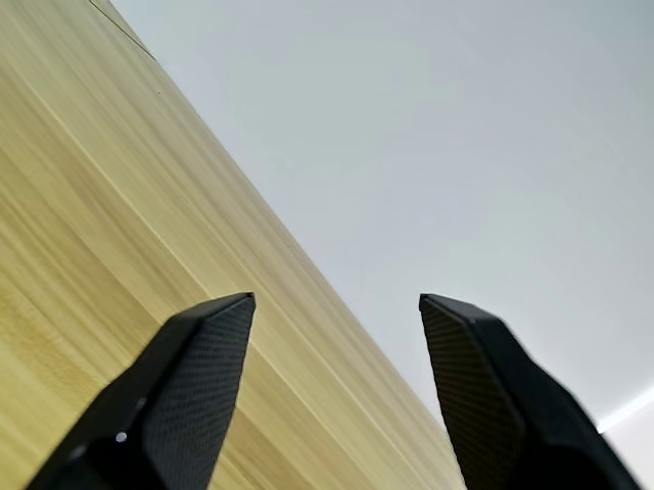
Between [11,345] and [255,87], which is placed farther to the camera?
[255,87]

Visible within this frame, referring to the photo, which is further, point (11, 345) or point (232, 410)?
point (11, 345)

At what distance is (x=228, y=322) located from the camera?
0.268ft

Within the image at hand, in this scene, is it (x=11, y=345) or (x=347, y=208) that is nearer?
(x=11, y=345)

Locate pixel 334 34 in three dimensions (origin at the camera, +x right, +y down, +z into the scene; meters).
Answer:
(0.005, -0.413, 0.554)

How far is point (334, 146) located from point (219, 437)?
0.605 m

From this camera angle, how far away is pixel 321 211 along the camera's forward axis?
2.134 ft

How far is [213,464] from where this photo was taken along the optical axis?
75 mm

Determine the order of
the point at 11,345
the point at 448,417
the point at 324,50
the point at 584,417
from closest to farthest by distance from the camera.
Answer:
the point at 584,417 → the point at 448,417 → the point at 11,345 → the point at 324,50

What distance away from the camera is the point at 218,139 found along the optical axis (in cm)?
61.1

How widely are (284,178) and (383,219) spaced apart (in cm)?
22.3

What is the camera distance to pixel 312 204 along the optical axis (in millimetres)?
647

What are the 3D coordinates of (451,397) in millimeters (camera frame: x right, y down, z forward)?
(30, 33, 78)

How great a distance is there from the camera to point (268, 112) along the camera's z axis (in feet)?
1.966

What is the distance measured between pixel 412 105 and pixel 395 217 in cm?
21.2

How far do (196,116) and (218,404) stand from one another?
660 millimetres

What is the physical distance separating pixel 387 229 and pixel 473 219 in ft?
0.580

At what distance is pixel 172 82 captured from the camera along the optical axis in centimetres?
58.3

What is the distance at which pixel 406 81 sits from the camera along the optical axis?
57.1 cm

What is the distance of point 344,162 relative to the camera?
62.2cm

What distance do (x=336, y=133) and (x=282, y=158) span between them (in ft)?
0.390

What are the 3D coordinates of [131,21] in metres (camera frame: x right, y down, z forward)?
(-0.357, -0.434, 0.546)

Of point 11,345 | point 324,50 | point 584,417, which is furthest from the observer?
point 324,50
